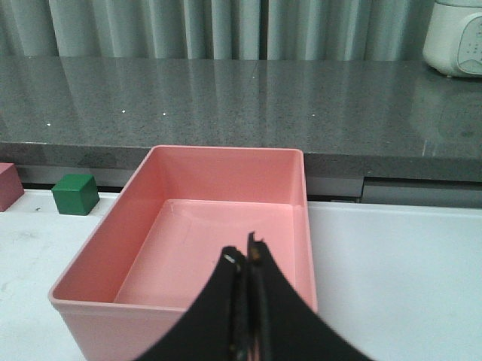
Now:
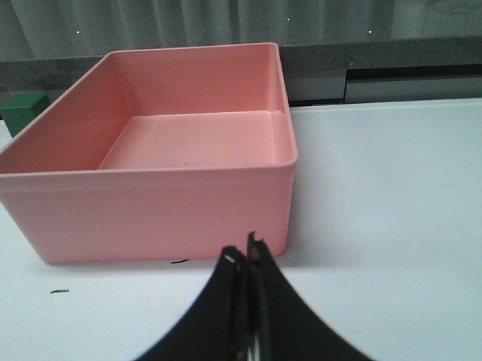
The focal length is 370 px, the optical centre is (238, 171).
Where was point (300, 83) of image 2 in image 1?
[321, 181]
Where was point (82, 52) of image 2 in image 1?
[128, 140]
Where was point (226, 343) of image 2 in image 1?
on the gripper
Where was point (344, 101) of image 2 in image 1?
[361, 199]
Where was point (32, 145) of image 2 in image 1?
[88, 258]
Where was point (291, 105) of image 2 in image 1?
[310, 200]
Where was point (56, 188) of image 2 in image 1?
[110, 315]
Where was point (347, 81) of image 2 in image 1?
[365, 183]
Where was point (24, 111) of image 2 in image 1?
[73, 193]
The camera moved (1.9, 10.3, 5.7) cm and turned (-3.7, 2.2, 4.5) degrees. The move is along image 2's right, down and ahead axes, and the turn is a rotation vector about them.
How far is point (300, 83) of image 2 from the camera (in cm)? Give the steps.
Match in image 1: (321, 181)
Lens distortion: small
With the camera's turn undone = (321, 181) rotated by (3.7, -2.2, -4.5) degrees = (306, 151)
Disparity in y = 151 − 83 = 68 px
Pixels from centre = 151 − 171 = -20 px
Depth = (focal length × move down − pixels from centre × move ahead) / disparity = (370 × 10.3 − (-20) × 5.7) / 68 = (3811 − (-114)) / 68 = 3925 / 68 = 57.7 cm
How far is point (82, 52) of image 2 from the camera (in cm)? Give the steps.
Match in image 1: (128, 140)
Lens distortion: small
With the camera's turn undone = (128, 140) rotated by (3.7, -2.2, -4.5) degrees = (108, 125)
Disparity in y = 125 − 52 = 73 px
Pixels from centre = 125 − 171 = -46 px
Depth = (focal length × move down − pixels from centre × move ahead) / disparity = (370 × 10.3 − (-46) × 5.7) / 73 = (3811 − (-262.2)) / 73 = 4073.2 / 73 = 55.8 cm
